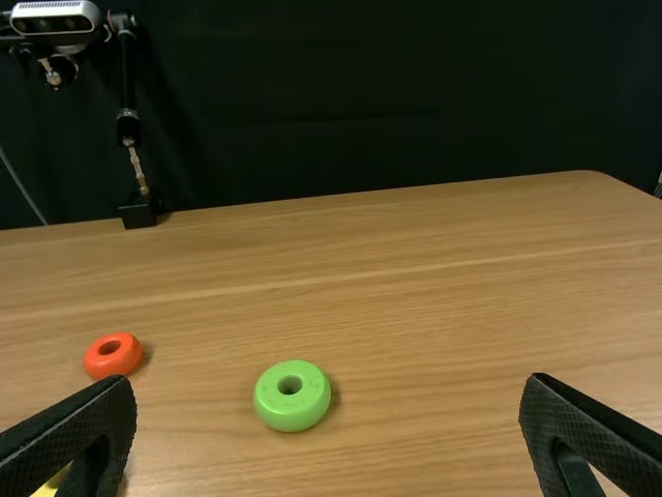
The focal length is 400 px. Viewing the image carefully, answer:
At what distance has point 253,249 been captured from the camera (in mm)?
494

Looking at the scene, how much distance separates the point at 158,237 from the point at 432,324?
381 mm

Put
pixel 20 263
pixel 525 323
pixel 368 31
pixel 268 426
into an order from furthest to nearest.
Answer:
pixel 368 31 > pixel 20 263 > pixel 525 323 > pixel 268 426

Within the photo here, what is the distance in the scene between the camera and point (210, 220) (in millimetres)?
576

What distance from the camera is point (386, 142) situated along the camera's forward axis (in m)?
0.705

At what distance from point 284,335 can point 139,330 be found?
140 mm

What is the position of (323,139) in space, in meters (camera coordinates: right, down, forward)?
(-0.002, -0.193, 0.700)

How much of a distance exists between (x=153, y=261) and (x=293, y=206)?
8.29 inches

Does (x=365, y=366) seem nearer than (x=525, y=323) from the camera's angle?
Yes

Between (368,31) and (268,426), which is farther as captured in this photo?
(368,31)

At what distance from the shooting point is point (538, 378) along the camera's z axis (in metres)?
0.087

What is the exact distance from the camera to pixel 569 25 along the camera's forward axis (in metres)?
0.627

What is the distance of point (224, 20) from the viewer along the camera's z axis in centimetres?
61.3

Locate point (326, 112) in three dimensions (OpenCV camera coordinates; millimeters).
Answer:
(3, -234, 679)

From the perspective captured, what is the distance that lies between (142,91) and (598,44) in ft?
2.448

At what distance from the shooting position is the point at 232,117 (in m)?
0.679

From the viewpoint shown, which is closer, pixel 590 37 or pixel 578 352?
pixel 578 352

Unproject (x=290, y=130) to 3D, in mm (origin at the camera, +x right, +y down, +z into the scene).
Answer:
(-59, -206, 693)

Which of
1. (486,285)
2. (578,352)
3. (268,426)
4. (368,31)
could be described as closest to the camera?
(268,426)

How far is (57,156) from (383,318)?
2.061ft

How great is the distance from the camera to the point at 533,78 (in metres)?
0.662

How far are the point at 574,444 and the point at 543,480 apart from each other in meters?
0.016

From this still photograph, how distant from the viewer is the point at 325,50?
635 millimetres
